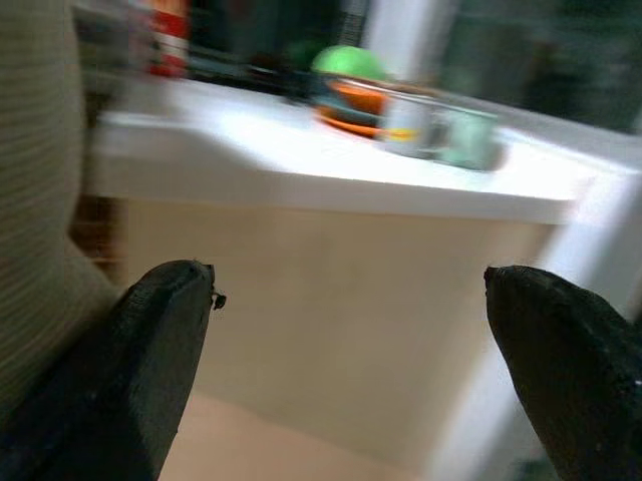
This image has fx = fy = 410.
Q: Quick one: depth of the surface at (150, 45)? Use a full sentence.
A: From where the picture was taken, the surface at (150, 45) is about 89.4 cm away.
Q: From this vantage point, how far off is the surface at (492, 274)? Use a full sentence.
A: Along the camera's viewing axis, the surface at (492, 274) is 9.9 cm out.
Q: What's the range from the camera to the surface at (209, 291)? Use a full sentence.
A: The camera's distance to the surface at (209, 291) comes out to 9.5 cm.
Q: I'm wondering how far the surface at (492, 274) is from the surface at (209, 291). Use a full sentence.
A: distance from the surface at (209, 291) to the surface at (492, 274) is roughly 6.8 cm
Q: Work out how far the surface at (29, 356) is from the camera's viewpoint. Use a full sentence.
A: The z-distance from the camera to the surface at (29, 356) is 6.4 cm.
Q: Is the surface at (539, 237) set back farther from the camera than the surface at (418, 18)? (yes/no)
A: No
Q: Depth to the surface at (491, 45), please. Use a full sentence.
A: The photo places the surface at (491, 45) at a depth of 102.4 cm.
Q: Compute the norm of the vector from the surface at (418, 18) to the surface at (150, 45). Use a full sentence.
A: The vector from the surface at (418, 18) to the surface at (150, 45) has a length of 65.4 cm.
